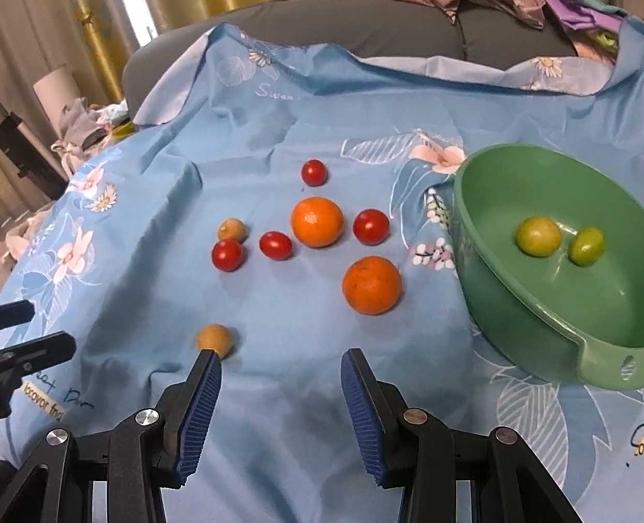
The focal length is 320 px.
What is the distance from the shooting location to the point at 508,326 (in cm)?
15.8

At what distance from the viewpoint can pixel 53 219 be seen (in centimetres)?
39.3

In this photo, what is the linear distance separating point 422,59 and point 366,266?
0.50 meters

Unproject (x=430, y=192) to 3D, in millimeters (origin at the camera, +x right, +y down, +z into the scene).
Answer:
(96, -60, 265)

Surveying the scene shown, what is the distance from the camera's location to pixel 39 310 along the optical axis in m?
0.27

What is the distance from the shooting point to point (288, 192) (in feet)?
1.14

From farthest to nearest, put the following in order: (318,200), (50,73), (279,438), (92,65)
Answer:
(92,65) → (50,73) → (318,200) → (279,438)

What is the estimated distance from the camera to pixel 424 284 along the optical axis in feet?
0.71

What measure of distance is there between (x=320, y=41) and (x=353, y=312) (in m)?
0.53

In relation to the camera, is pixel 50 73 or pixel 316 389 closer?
pixel 316 389

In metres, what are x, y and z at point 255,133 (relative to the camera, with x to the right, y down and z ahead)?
(-0.083, -0.169, 0.389)

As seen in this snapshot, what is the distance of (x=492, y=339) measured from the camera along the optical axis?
0.18 metres

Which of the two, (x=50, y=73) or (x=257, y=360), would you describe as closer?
(x=257, y=360)

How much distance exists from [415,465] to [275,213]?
29.0cm

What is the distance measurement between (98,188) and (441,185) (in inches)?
19.87

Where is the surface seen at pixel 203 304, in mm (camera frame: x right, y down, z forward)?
(-100, 36, 255)

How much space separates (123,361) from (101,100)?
1318 millimetres

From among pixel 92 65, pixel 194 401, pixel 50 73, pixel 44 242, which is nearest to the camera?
pixel 194 401

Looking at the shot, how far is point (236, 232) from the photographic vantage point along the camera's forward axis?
0.29m

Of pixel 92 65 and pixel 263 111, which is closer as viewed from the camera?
pixel 263 111

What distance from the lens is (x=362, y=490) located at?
0.14m

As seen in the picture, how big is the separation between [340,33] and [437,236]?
1.611 feet

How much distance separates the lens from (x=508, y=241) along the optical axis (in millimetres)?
253
